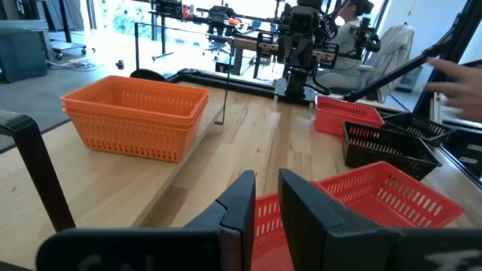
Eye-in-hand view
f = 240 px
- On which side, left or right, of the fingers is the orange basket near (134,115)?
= left
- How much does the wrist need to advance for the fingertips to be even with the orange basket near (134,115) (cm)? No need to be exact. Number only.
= 17
